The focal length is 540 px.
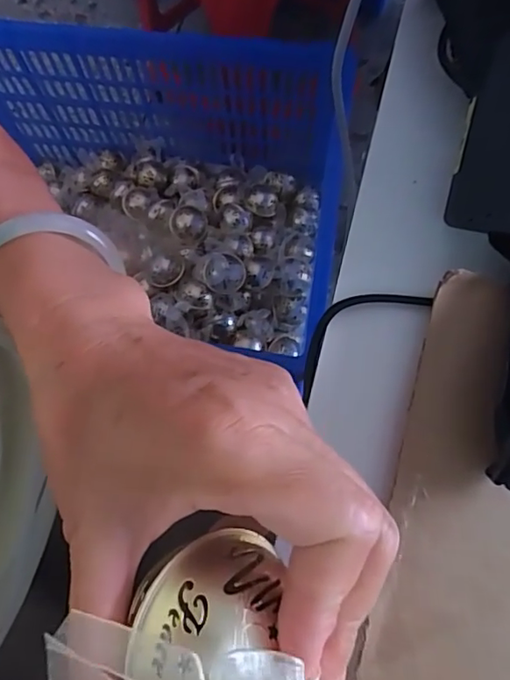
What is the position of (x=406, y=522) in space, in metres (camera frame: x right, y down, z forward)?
(0.054, 0.064, 0.203)

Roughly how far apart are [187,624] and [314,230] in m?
0.83

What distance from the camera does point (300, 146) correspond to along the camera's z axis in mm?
962

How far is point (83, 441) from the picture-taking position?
159mm

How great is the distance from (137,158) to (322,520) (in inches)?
37.57

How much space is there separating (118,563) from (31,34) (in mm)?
868

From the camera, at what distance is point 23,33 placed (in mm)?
779

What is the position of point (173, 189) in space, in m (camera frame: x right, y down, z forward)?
(-0.149, -0.276, 0.952)

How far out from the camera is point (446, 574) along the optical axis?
0.652 feet

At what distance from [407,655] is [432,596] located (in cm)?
2.0

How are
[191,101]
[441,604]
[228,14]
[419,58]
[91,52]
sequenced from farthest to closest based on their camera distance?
[228,14] > [191,101] > [91,52] > [419,58] > [441,604]

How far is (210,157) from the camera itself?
1011 mm

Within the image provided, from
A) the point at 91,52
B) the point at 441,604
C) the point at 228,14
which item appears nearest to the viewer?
the point at 441,604

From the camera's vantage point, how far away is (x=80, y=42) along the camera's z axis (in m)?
0.78

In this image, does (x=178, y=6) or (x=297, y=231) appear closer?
(x=297, y=231)

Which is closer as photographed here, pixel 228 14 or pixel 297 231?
pixel 297 231

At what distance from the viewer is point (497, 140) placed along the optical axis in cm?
22.9

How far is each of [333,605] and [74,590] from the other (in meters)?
0.07

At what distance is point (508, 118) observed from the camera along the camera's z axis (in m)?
0.23

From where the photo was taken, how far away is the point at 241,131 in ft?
3.10

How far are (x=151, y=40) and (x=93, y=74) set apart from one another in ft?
0.41

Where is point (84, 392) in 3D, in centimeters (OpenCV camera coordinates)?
(-5.2, 1.5, 16.4)

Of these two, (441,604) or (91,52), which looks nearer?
(441,604)
